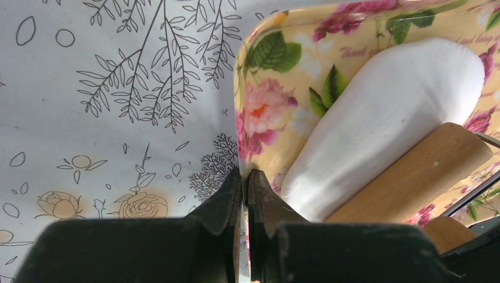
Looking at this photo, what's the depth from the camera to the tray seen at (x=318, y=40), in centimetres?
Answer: Approx. 12.1 cm.
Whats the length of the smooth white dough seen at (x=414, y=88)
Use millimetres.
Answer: Approx. 136 mm.
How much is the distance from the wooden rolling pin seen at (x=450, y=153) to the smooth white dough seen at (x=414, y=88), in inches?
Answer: Approx. 1.7 in.
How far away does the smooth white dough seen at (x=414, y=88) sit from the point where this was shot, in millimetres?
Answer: Approx. 143 mm.
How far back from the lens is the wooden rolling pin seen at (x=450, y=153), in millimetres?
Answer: Approx. 143 mm.
